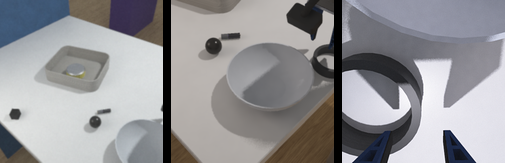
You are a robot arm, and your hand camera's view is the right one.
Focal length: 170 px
the roll of tape offset left or right of the jaws (m; count left as positive) = 0.068
fingertip plane to the roll of tape (m) = 0.019
